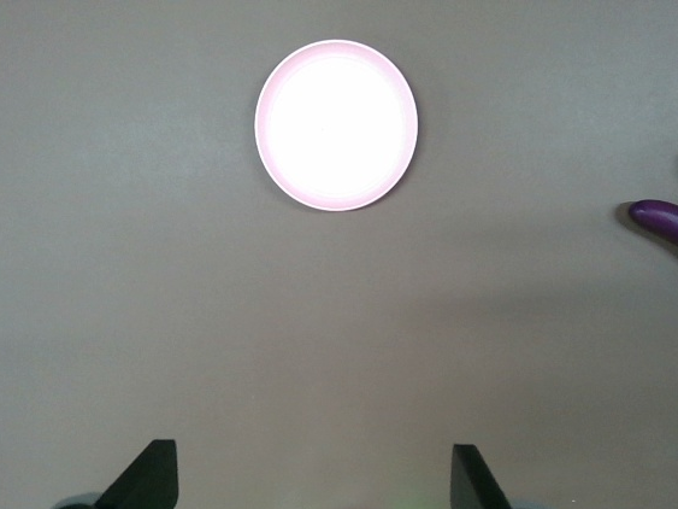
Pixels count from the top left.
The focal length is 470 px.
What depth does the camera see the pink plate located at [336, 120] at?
23 in or so.
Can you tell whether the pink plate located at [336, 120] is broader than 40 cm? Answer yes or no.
no
